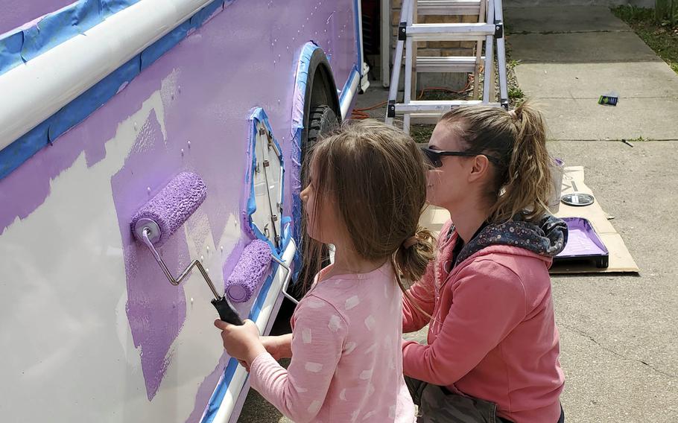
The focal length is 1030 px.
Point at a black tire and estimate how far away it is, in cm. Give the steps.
Location: (316, 129)
Edge pixels: (300, 296), (322, 53)
Apparent size = √((322 - 300)² + (296 - 53)²) = 244 px
Actual size ≈ 69.6 cm
Depth = focal length · actual size / apparent size = 1030 · 69.6 / 244 = 293.8 cm
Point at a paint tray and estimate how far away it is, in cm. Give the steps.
Location: (583, 244)
Edge pixels: (562, 218), (605, 267)
Apparent size = √((605 - 562)² + (267 - 218)²) = 65 px
Actual size ≈ 20.7 cm
Depth = focal length · actual size / apparent size = 1030 · 20.7 / 65 = 328.0 cm
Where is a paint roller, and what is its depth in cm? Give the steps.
Location: (170, 221)
Edge pixels: (161, 190), (228, 322)
Apparent size = √((228 - 161)² + (322 - 190)²) = 148 px
Actual size ≈ 25.2 cm
Depth = focal length · actual size / apparent size = 1030 · 25.2 / 148 = 175.4 cm
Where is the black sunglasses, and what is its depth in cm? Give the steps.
Location: (440, 153)
Edge pixels: (422, 152), (498, 159)
Apparent size = √((498 - 422)² + (159 - 152)²) = 76 px
Actual size ≈ 15.4 cm
Depth = focal length · actual size / apparent size = 1030 · 15.4 / 76 = 208.7 cm
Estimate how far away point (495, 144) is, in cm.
202.3
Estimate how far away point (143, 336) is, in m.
1.738
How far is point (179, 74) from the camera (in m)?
1.837
